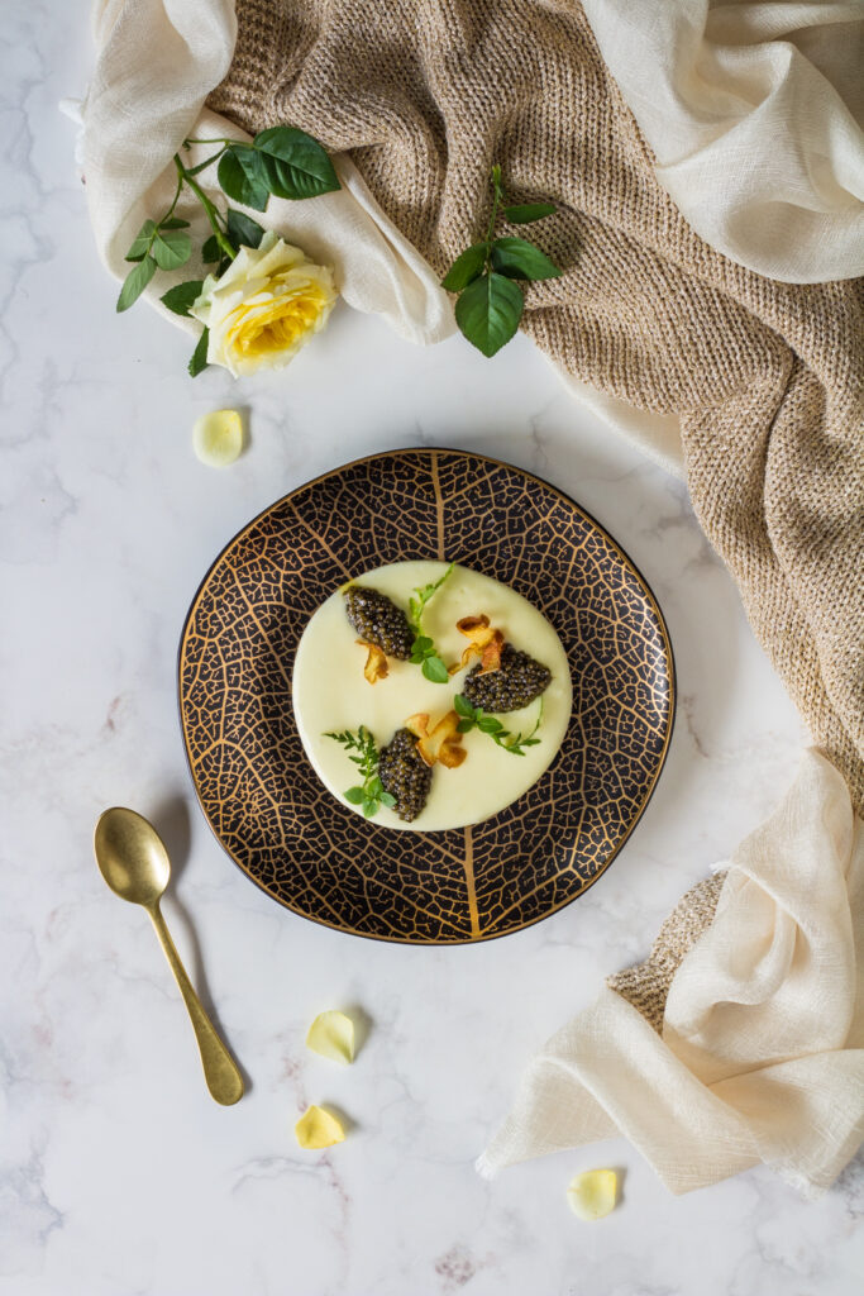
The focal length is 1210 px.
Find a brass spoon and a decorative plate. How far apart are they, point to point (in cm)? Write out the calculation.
Brass spoon: pixel (146, 886), depth: about 61.1 cm
Decorative plate: pixel (272, 752), depth: about 59.9 cm
Difference in the image plane: about 9.6 cm
Depth difference = 61.1 - 59.9 = 1.2 cm
Distance = sqrt(difference in the image plane^2 + depth difference^2) = sqrt(9.6^2 + 1.2^2) = 9.7 cm
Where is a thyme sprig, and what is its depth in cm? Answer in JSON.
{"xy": [367, 771], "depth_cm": 58.0}
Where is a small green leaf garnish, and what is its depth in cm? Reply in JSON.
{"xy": [423, 641], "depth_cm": 57.6}
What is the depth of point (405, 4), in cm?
53.8
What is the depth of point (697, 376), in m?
0.564
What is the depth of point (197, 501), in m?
0.610
